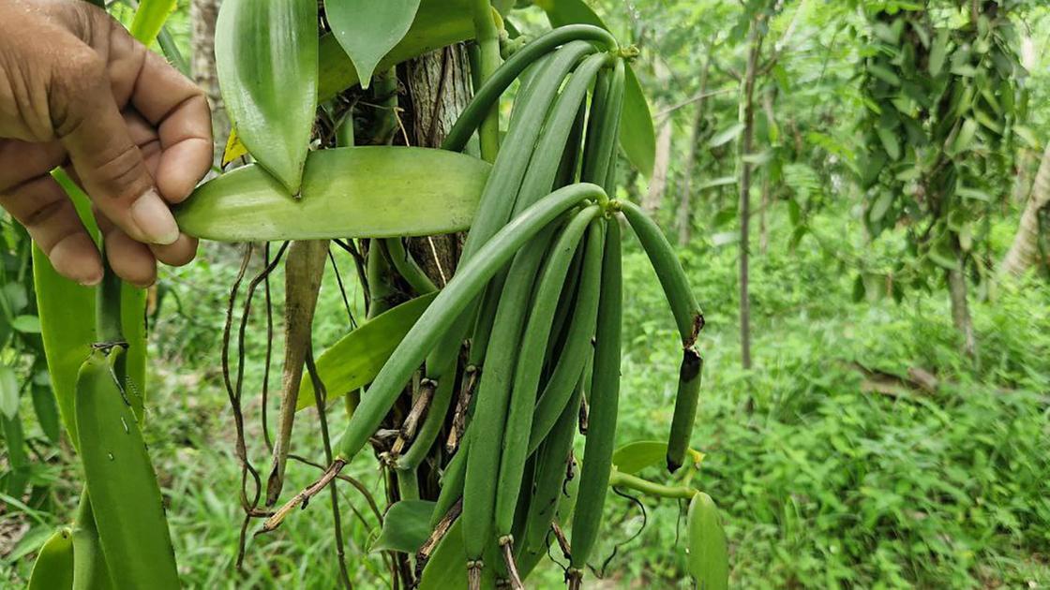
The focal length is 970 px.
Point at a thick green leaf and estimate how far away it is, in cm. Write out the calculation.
Position in the image: (342, 197)
Endpoints: (175, 215), (484, 184)
Apparent size = √((484 - 175)² + (215 - 184)²) = 311 px
Actual size ≈ 12.5 cm
Depth = focal length × actual size / apparent size = 970 × 12.5 / 311 = 39.0 cm
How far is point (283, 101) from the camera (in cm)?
37.0
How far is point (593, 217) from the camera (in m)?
0.38
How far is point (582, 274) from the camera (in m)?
0.39
